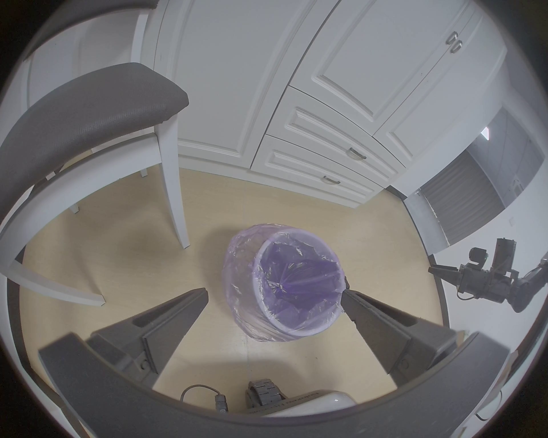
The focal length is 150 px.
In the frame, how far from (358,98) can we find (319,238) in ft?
1.59

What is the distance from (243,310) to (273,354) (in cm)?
28.4

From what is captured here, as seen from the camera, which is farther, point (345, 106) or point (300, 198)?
point (300, 198)

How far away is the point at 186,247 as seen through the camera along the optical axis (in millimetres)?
435

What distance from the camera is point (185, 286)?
37.8cm

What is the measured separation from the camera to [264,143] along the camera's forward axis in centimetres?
51.6

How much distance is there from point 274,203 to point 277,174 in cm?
13.6

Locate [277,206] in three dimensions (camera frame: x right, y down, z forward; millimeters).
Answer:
(19, -64, 696)

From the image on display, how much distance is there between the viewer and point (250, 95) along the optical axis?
0.36 m

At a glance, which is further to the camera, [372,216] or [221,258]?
[372,216]

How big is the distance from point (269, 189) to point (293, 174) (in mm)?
144

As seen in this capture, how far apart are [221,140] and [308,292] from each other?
56.6cm

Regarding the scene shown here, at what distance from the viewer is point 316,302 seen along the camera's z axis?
0.29 metres

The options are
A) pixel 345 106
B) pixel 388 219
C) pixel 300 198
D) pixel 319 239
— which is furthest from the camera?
pixel 388 219

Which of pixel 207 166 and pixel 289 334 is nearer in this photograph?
pixel 289 334

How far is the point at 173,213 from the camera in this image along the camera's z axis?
0.27 metres

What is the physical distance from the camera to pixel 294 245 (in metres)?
0.34

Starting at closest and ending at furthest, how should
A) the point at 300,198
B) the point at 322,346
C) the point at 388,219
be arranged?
the point at 322,346, the point at 300,198, the point at 388,219

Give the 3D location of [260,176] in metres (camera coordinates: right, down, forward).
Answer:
(-0.063, -0.203, 0.672)

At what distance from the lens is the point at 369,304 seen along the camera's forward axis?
0.07 metres

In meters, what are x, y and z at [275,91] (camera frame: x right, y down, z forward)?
(0.006, -0.383, 0.356)

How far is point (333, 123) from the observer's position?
452 mm

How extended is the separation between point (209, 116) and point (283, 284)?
0.56m
